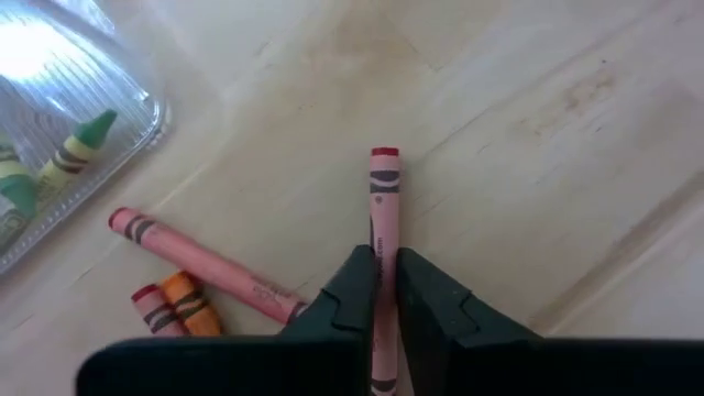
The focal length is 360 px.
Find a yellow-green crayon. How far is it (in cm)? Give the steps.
Position in the image: (62, 168)
Opposite edges: (37, 198), (112, 110)
Size in the image = √((112 − 37)² + (198 − 110)²) = 116 px
Physical size ≈ 4.1 cm
Distance = focal length × physical size / size in the image = 360 × 4.1 / 116 = 12.7 cm
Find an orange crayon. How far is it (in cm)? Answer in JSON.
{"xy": [196, 312], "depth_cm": 10.9}
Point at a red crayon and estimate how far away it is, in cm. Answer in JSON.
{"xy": [216, 270], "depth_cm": 11.2}
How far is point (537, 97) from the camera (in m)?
0.104
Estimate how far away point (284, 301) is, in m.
0.109
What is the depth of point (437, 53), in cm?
10.7
